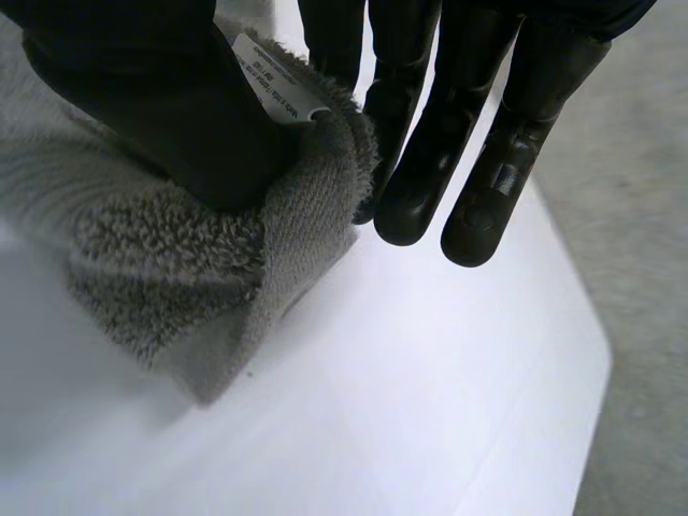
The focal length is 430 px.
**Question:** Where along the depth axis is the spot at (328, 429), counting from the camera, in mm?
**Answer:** I'd say 234 mm.

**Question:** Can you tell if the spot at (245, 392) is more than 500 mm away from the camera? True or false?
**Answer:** False

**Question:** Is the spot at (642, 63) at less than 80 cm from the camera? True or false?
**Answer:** True

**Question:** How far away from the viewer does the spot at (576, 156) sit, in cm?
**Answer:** 61.0 cm.

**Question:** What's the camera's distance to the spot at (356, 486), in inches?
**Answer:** Close to 9.2 in.

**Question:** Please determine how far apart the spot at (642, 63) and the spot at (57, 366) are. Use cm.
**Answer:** It's about 68.3 cm.

